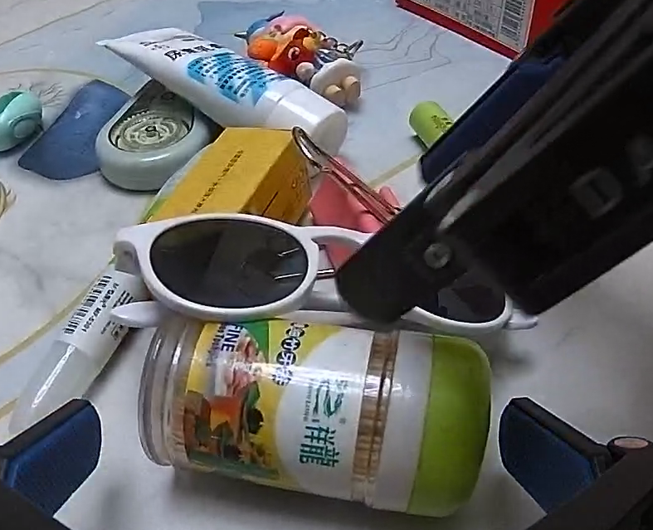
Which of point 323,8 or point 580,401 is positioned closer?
point 580,401

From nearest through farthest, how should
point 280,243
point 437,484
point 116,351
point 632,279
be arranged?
1. point 437,484
2. point 280,243
3. point 116,351
4. point 632,279

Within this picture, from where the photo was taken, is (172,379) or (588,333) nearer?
(172,379)

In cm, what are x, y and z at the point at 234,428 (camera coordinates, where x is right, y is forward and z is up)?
(-2.1, 13.6, -3.7)

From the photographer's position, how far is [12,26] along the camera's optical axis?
39.3 centimetres

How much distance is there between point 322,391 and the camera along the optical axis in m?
0.134

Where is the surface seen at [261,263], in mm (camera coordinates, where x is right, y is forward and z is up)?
(-17, 165, 0)

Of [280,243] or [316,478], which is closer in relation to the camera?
[316,478]

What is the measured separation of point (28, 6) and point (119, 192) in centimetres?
28.2

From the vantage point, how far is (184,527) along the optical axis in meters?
0.154

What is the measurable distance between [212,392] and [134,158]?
141 mm

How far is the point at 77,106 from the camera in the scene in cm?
30.4

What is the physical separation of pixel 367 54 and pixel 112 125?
0.504 feet

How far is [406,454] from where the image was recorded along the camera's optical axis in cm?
12.6

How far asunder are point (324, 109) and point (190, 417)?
0.143m

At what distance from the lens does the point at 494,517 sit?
0.156 meters

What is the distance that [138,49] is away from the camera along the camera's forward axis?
0.853 ft

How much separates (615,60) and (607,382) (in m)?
0.138

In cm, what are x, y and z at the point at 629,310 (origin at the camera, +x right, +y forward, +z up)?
(11.0, 20.7, -1.7)

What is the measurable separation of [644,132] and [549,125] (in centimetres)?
1.5

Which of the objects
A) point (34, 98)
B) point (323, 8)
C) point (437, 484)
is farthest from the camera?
point (323, 8)

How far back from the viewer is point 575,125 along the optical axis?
0.257 ft

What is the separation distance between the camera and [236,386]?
13.7 cm
